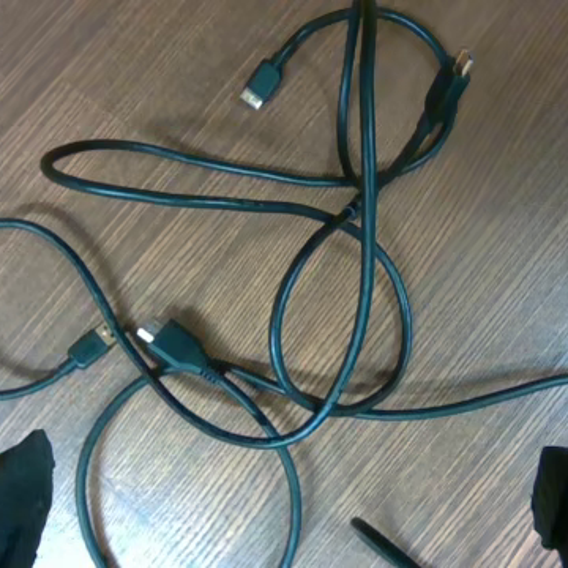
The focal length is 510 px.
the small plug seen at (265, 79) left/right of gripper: Left.
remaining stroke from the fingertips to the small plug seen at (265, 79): 25.2cm.
